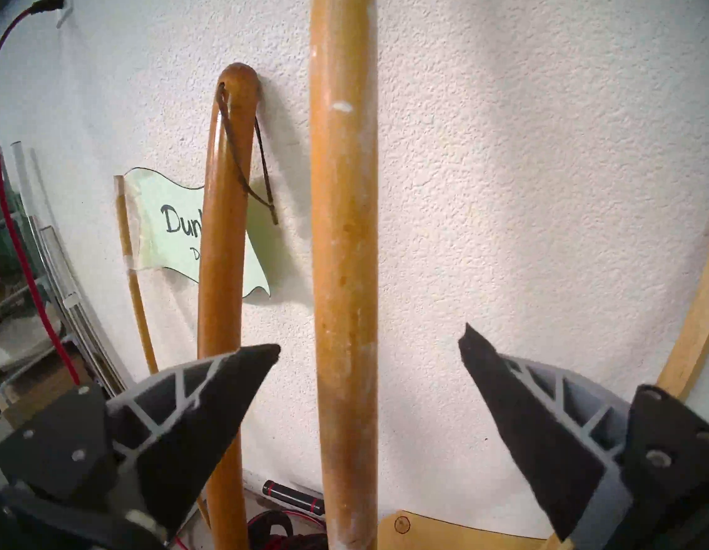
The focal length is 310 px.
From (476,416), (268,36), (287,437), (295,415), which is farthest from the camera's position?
(287,437)

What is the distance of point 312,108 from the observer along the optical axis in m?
0.098

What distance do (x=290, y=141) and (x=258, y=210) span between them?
74 millimetres

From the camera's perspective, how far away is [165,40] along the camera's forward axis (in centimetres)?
23.9

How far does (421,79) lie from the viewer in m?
0.180

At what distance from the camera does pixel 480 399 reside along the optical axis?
278 mm

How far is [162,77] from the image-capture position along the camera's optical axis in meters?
0.260

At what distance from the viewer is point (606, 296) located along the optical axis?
0.191 metres

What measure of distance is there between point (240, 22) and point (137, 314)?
378 mm

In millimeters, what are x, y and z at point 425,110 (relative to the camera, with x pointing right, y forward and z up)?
(46, 188, 108)

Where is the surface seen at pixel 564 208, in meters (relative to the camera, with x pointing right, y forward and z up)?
(0.136, 0.179, 0.043)

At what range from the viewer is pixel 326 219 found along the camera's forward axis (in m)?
0.101

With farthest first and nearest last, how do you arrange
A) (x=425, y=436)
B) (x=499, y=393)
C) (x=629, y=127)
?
(x=425, y=436)
(x=629, y=127)
(x=499, y=393)

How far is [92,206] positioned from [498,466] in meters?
0.672

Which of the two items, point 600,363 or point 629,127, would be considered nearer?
point 629,127

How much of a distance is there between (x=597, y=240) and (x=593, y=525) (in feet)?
0.628

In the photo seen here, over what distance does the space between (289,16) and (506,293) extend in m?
0.259

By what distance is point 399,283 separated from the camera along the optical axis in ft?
0.844

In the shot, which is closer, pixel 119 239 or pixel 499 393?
pixel 499 393

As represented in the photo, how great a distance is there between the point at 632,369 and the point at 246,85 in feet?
1.213

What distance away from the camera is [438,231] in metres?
0.222

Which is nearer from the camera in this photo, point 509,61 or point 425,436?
point 509,61

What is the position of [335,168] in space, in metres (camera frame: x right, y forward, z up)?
(-0.006, 0.097, 0.035)
